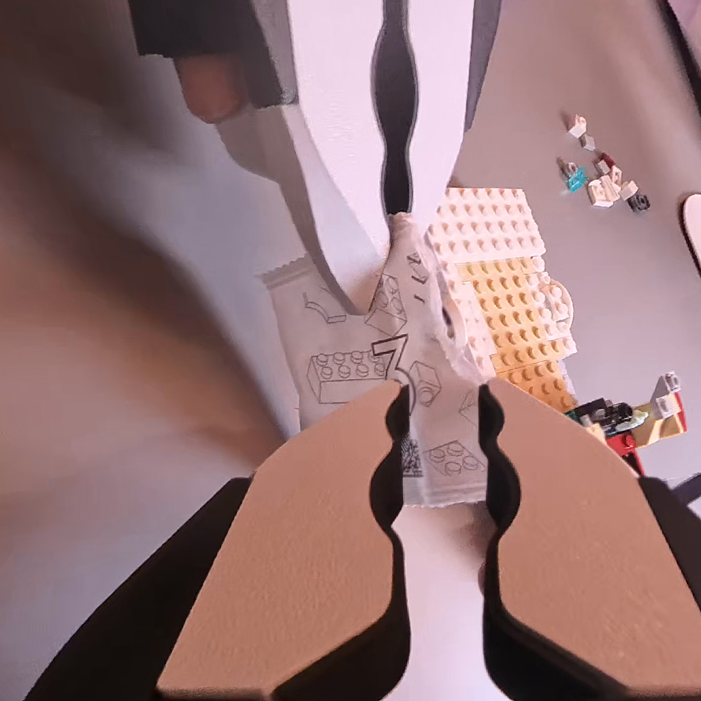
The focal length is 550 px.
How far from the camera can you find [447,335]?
144mm

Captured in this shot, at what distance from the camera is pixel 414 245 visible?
148 mm

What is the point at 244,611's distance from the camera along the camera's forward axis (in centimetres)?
7.1

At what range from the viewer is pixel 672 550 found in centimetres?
7.1

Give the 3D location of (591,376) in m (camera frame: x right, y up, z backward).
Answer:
(0.124, -0.015, -0.266)

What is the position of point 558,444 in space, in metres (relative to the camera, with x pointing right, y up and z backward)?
(0.039, -0.018, -0.096)

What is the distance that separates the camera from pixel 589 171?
33.0 centimetres

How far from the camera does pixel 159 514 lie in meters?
0.17

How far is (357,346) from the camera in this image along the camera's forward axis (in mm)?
162

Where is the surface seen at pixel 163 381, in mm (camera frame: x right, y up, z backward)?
(-56, -12, -183)

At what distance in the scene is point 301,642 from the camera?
66mm

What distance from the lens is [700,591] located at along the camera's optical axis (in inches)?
2.51
